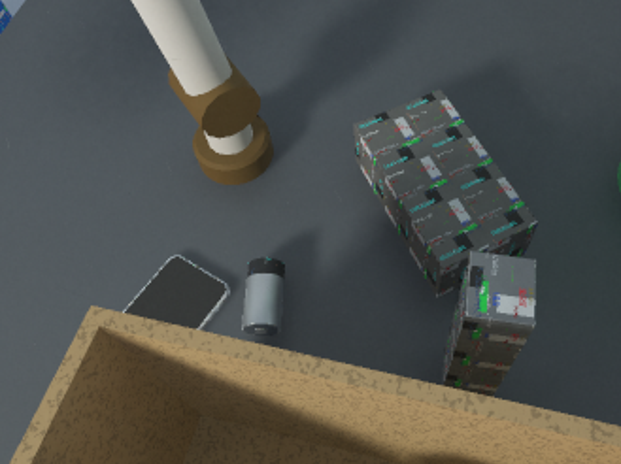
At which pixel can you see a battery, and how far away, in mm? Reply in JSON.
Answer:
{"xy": [263, 297], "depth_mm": 552}

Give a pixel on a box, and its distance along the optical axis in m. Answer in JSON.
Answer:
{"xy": [489, 321], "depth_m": 0.356}

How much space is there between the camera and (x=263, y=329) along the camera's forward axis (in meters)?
0.55

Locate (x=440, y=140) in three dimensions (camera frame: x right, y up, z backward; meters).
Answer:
(0.123, 0.087, -0.570)

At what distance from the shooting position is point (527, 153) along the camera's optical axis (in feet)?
2.06

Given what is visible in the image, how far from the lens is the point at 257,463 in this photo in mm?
520

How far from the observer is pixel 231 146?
24.07 inches

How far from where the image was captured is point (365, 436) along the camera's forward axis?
0.44m

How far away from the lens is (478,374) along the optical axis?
452 millimetres

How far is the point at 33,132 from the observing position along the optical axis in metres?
0.70

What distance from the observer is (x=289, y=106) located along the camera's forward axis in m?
0.69

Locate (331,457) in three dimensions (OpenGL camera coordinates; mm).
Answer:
(19, -177, -514)
